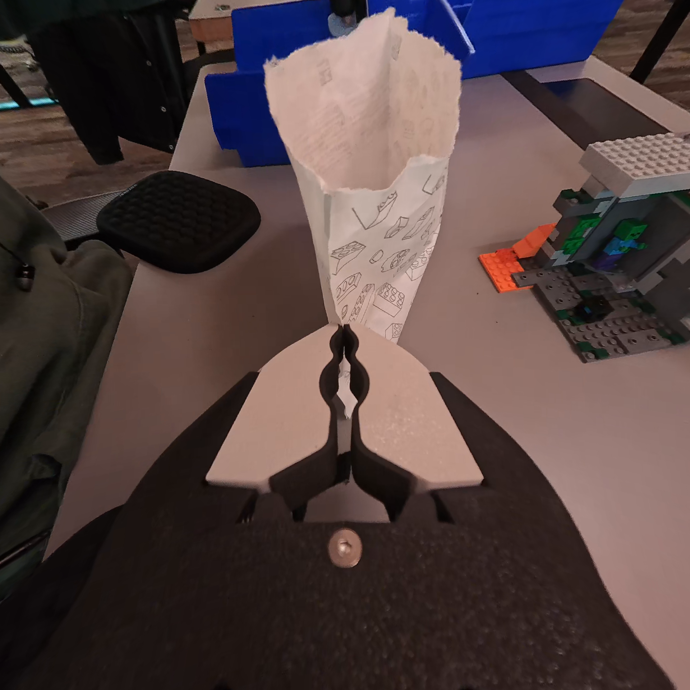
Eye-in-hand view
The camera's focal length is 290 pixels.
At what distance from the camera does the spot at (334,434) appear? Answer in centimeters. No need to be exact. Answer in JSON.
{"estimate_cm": 7}
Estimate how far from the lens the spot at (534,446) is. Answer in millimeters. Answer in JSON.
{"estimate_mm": 197}
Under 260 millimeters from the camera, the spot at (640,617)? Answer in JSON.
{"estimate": true}
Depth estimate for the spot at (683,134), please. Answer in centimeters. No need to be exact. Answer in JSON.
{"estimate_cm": 21}
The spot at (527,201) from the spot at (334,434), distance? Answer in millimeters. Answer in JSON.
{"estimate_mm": 385}
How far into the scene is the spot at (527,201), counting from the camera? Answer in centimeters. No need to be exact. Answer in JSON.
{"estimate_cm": 33}
